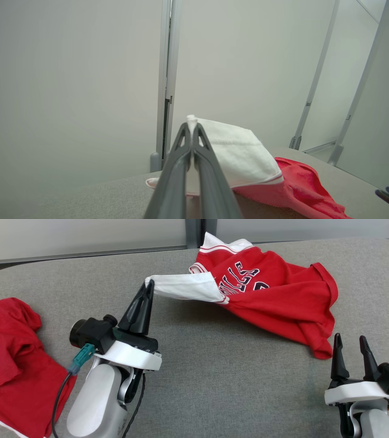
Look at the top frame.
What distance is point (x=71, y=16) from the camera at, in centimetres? 41.9 cm
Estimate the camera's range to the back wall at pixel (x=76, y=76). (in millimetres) 472 mm
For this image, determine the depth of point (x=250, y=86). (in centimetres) 81.8 cm
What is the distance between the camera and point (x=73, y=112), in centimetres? 50.1 cm
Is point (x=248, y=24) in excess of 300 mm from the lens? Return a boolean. True
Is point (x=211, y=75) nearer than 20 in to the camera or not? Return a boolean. False
